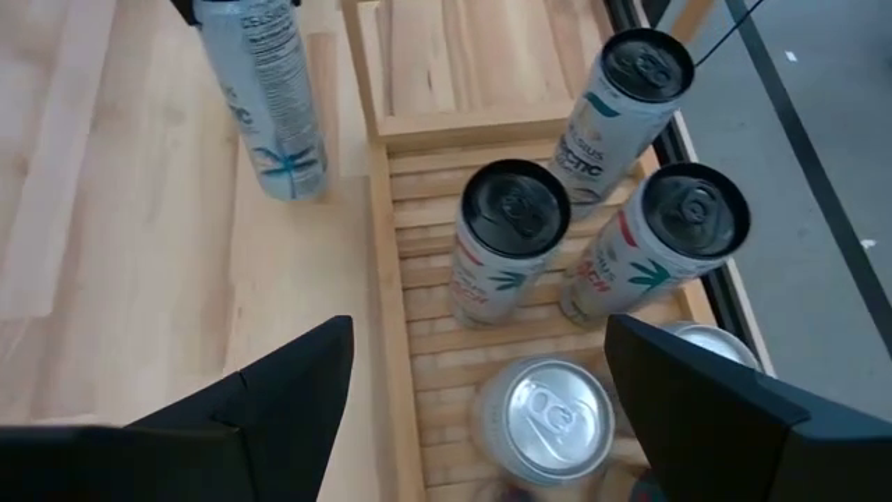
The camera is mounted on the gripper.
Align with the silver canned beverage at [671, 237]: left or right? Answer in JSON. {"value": "right"}
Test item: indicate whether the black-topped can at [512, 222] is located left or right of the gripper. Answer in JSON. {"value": "right"}
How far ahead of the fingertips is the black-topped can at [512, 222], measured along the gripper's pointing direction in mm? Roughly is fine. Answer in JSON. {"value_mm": 119}
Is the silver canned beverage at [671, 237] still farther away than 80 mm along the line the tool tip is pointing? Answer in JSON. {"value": true}
